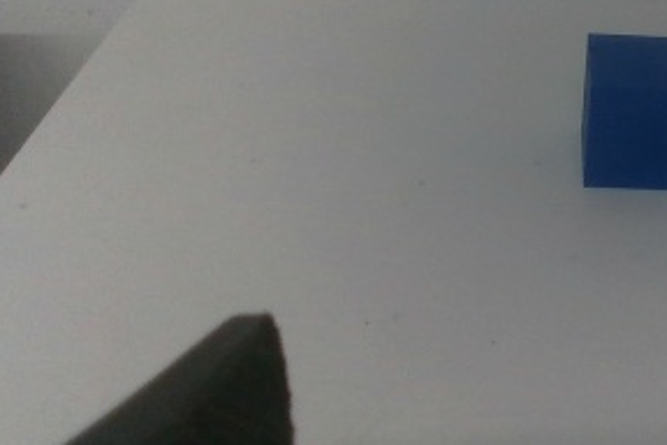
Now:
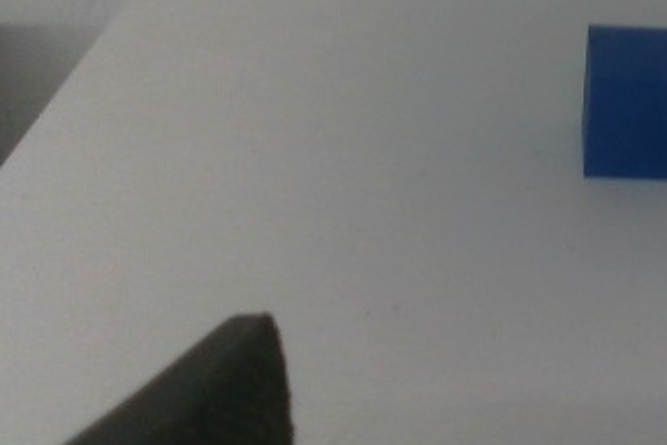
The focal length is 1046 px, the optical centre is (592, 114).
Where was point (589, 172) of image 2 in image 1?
[589, 182]
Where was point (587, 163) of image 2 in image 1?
[586, 172]
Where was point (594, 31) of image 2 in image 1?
[593, 39]
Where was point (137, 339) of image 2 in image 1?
[136, 348]
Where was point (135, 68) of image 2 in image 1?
[134, 77]
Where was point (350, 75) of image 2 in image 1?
[349, 84]
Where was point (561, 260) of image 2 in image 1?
[561, 269]
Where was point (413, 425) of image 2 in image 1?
[413, 434]
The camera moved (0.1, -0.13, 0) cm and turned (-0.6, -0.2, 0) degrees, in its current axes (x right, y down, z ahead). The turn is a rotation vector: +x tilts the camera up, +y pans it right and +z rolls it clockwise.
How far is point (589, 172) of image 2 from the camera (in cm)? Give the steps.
In image 1: (589, 182)
Lens distortion: small
With the camera's turn undone = (589, 182) rotated by (0.6, 0.2, 0) degrees = (593, 171)
Disparity in x = 593 - 589 = 4 px, too small to triangulate
Depth ≈ 46.1 cm
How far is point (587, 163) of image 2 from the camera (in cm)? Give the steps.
In image 1: (586, 172)
Lens distortion: small
With the camera's turn undone = (586, 172) rotated by (0.6, 0.2, 0) degrees = (590, 161)
Disparity in x = 590 - 587 = 3 px, too small to triangulate
Depth ≈ 45.9 cm
